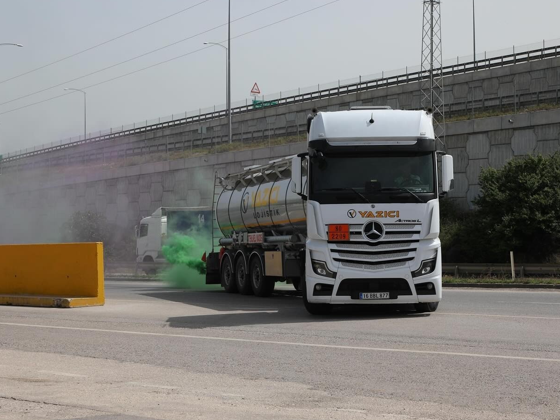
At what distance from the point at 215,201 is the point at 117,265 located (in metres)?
15.9

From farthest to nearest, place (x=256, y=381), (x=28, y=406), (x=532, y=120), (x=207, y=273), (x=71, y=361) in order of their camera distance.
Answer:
(x=532, y=120), (x=207, y=273), (x=71, y=361), (x=256, y=381), (x=28, y=406)

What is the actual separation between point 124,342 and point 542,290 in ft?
50.5

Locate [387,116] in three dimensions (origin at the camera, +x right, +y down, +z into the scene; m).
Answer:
(2.04, -1.78, 14.90)

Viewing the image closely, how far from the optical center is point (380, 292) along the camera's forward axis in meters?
14.0

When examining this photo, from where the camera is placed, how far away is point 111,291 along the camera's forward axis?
24.6 m

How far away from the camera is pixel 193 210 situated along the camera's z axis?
1347 inches

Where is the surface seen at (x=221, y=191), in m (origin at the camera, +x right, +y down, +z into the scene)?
(-1.88, -0.59, 24.99)

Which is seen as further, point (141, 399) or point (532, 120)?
point (532, 120)

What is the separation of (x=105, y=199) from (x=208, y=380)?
50699mm

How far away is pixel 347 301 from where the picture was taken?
1410 cm

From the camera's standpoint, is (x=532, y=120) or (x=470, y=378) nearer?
(x=470, y=378)

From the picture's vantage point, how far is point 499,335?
11480 mm

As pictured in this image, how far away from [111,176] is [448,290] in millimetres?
38482

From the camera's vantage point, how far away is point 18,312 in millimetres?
16727

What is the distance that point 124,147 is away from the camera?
222ft

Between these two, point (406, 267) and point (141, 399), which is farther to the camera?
point (406, 267)

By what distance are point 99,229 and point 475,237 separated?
30318 millimetres

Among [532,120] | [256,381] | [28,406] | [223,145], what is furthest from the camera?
[223,145]

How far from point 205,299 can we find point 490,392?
1352cm

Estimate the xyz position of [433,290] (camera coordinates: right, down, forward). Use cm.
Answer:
(278, 146, 1427)

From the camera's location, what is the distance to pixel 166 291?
24628 millimetres

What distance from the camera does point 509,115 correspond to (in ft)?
114
